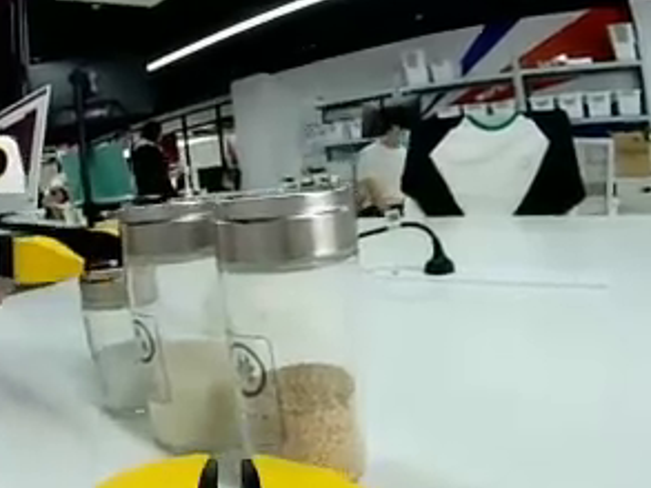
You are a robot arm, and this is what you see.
Operator: Give me the depth of the spot at pixel (603, 251). Report lengths in meters.
Robot: 0.58 metres
Operator: The spot at pixel (603, 118) — depth, in meters?
Robot: 4.07 metres
Operator: How far is the spot at pixel (603, 251) away from the spot at pixel (401, 61), in meters?
Robot: 5.06 metres
Operator: From this vantage point, how far off is the spot at pixel (487, 289), in meters?
Robot: 0.47 metres
Operator: Camera distance of the spot at pixel (401, 61), in meters?
Robot: 5.14 metres
Operator: The spot at pixel (558, 47) and the spot at pixel (21, 145): which is further from the camera?
Robot: the spot at pixel (558, 47)
Operator: Compute the depth of the spot at pixel (576, 74) in camera coordinates. Report lengths in meters.
Robot: 4.20 metres
